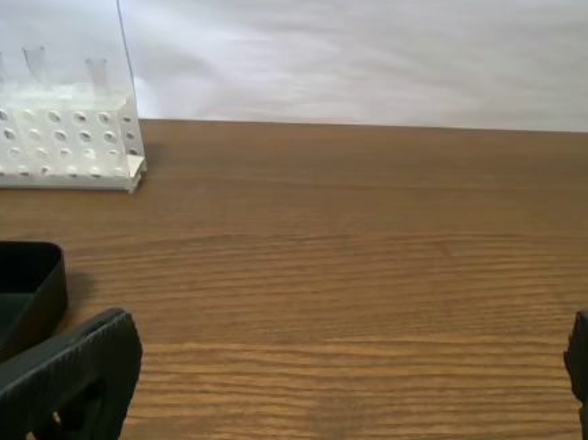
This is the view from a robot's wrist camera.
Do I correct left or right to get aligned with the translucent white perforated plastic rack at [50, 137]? left
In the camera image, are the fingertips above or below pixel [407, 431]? above
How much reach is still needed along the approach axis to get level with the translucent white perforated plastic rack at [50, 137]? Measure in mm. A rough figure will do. 287 millimeters
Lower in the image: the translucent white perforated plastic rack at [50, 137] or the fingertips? the fingertips
